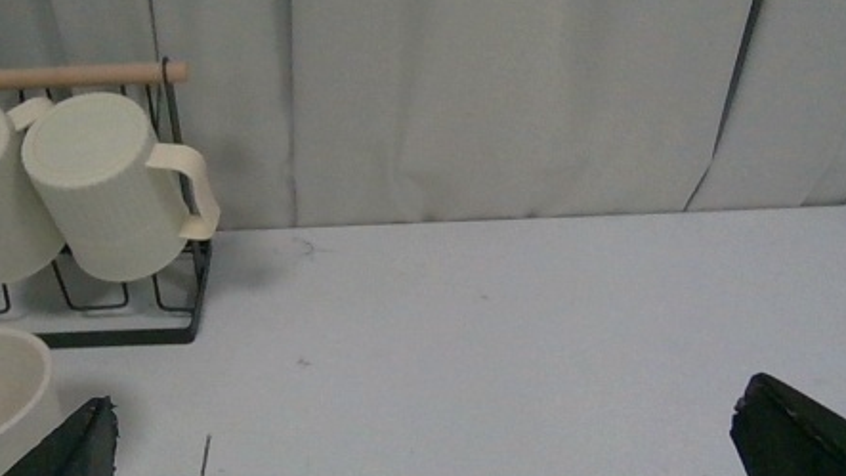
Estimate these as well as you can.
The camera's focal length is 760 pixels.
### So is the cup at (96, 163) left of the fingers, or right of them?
left

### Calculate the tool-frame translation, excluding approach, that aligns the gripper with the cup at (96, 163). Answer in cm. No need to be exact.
left by 14, down by 11

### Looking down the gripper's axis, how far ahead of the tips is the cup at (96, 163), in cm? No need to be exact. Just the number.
31

